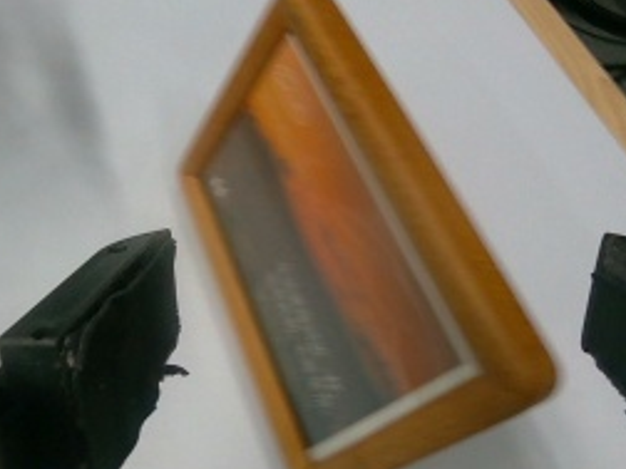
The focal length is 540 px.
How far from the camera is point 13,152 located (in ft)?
0.932

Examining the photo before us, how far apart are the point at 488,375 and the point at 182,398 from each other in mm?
142

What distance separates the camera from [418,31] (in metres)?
0.372

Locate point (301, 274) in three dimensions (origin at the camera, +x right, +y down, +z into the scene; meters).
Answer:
(-0.004, 0.016, 0.213)

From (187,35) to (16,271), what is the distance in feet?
0.580

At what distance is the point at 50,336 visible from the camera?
2.52 inches

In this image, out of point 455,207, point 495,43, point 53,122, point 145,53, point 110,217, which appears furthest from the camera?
point 495,43

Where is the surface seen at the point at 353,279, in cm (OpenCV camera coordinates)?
(1.5, 1.6, 19.0)

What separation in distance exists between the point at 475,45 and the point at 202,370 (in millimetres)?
284

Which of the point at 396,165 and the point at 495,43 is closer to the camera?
the point at 396,165

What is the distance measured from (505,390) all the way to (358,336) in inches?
2.35

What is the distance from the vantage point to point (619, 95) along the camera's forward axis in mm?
395

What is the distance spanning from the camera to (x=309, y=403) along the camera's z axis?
0.211m

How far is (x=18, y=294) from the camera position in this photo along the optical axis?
9.81 inches

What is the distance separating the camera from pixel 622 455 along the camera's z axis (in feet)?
0.813

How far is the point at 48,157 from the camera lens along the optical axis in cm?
28.5

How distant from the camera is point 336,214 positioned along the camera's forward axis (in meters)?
0.195

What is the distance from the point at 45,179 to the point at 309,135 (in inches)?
6.07

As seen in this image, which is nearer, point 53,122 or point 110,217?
point 110,217

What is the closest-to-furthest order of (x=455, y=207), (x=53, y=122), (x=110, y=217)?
(x=455, y=207), (x=110, y=217), (x=53, y=122)

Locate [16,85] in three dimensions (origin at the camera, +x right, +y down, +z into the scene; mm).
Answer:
(-166, -83, 305)

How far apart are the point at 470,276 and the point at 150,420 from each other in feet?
0.506
